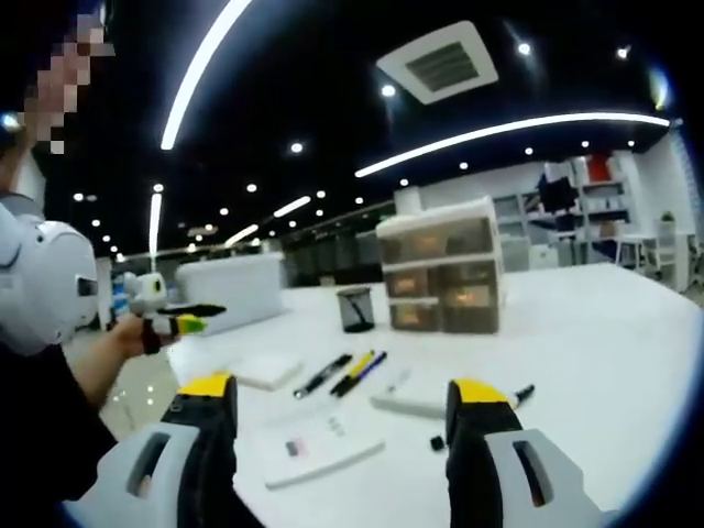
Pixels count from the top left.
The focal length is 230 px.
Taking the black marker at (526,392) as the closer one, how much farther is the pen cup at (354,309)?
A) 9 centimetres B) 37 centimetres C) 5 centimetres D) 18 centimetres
B) 37 centimetres
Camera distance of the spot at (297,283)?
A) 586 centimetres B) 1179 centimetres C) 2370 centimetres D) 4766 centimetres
A) 586 centimetres
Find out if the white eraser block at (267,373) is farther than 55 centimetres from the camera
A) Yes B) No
B) No
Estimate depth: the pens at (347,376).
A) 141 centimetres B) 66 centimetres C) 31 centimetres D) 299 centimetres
C) 31 centimetres
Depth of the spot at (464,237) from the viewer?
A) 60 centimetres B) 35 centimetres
B) 35 centimetres
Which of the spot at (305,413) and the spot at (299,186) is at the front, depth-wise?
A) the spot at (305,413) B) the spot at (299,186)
A) the spot at (305,413)
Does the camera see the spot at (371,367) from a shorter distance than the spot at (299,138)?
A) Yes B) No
A) Yes
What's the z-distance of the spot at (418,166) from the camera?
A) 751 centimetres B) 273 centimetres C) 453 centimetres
C) 453 centimetres
